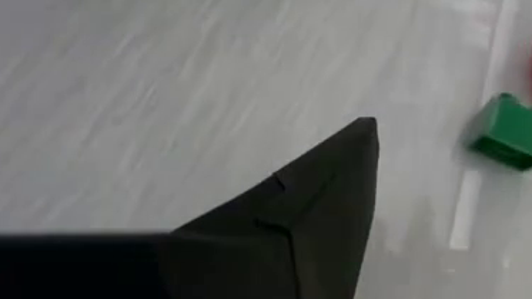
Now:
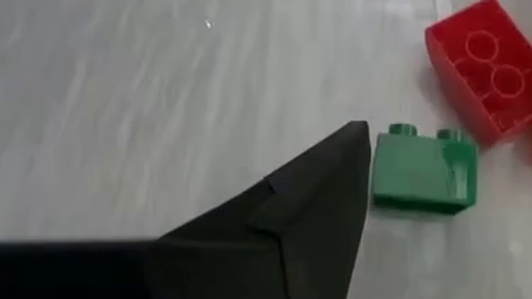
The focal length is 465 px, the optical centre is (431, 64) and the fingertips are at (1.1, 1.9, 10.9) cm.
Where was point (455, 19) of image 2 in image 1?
out of view
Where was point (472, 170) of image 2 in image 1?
out of view
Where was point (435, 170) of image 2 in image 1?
[528, 132]
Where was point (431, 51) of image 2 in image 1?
out of view
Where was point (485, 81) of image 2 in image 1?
out of view
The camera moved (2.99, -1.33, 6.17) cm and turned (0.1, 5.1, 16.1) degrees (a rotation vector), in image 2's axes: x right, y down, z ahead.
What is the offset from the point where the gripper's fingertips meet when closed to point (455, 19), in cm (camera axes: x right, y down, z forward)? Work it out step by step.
Match in image 1: out of view, so can't triangulate
Depth by eye: about 17.7 cm
Right of the camera = (x - centre x) * depth / focal length = (455 - 431) * 17.7 / 465 = 0.9 cm
Down from the camera = (y - centre y) * depth / focal length = (19 - 64) * 17.7 / 465 = -1.7 cm
Offset = (right, down, depth) - fingertips = (0.9, -1.7, 17.7) - (1.1, 1.9, 10.9) = (-0.2, -3.6, 6.8) cm
Between the fingers? no
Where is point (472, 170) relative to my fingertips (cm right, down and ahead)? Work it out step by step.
Match in image 1: out of view, so can't triangulate
Depth by eye: about 14.6 cm
Right of the camera = (x - centre x) * depth / focal length = (472 - 431) * 14.6 / 465 = 1.3 cm
Down from the camera = (y - centre y) * depth / focal length = (170 - 64) * 14.6 / 465 = 3.3 cm
Offset = (right, down, depth) - fingertips = (1.3, 3.3, 14.6) - (1.1, 1.9, 10.9) = (0.2, 1.4, 3.7) cm
Between the fingers? no
